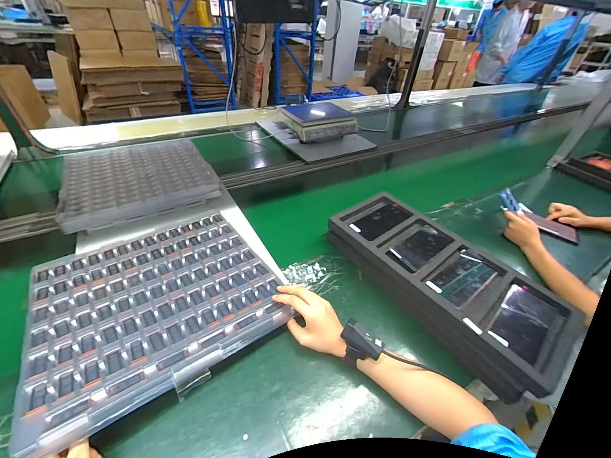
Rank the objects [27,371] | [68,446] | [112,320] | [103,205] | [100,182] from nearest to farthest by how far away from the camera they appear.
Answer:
[68,446] < [27,371] < [112,320] < [103,205] < [100,182]

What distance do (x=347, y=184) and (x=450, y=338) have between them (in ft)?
3.813

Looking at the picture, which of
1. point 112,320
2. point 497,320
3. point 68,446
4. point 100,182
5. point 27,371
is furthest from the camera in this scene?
point 100,182

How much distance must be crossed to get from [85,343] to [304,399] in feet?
1.175

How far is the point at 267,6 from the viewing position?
1.205m

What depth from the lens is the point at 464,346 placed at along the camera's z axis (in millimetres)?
478

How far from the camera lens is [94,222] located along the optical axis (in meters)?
0.659

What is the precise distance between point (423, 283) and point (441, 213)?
0.403 metres

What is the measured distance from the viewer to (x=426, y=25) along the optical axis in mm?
1644

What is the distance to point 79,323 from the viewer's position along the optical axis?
0.431 metres

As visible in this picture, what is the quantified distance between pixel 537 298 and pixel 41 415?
32.15 inches

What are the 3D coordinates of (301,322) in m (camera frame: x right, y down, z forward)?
(-0.008, 0.179, 0.495)

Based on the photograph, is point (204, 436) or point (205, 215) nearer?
point (204, 436)

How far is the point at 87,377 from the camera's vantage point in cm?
35.8

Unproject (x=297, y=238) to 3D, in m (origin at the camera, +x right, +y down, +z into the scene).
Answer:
(-0.055, 0.063, 1.746)

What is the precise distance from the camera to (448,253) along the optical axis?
0.608 meters

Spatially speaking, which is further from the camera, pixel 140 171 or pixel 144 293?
pixel 140 171

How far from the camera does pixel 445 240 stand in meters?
0.640

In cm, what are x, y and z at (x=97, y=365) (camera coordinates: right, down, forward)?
(-29.8, 19.5, 37.2)

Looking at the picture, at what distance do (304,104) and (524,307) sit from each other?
1540 millimetres

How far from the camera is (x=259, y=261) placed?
0.586m

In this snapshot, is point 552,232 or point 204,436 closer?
point 204,436

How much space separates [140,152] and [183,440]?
85.8cm
